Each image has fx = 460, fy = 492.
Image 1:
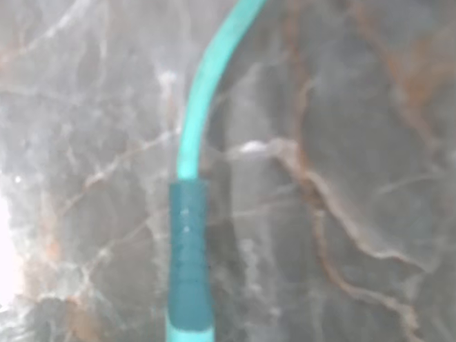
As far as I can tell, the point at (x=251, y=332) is 9.7 cm from the camera.
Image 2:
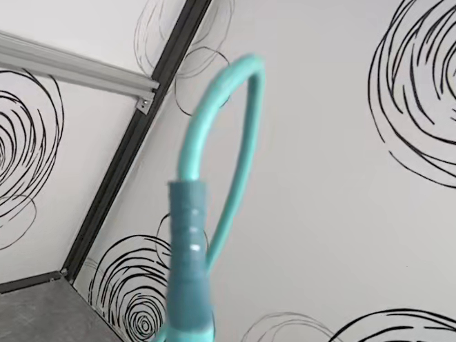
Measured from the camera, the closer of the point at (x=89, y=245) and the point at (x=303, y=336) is the point at (x=303, y=336).
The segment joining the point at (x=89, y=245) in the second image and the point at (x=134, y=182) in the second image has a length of 17.4 cm.
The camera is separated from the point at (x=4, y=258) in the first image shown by 8.7 cm.
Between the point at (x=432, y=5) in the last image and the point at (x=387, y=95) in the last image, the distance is 11.9 cm.
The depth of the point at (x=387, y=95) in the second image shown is 75.2 cm.
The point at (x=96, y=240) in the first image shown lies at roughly 9.1 cm from the camera.
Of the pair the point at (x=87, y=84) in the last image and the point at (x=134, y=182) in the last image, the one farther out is the point at (x=134, y=182) in the last image.
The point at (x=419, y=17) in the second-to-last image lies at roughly 10.1 cm from the camera.
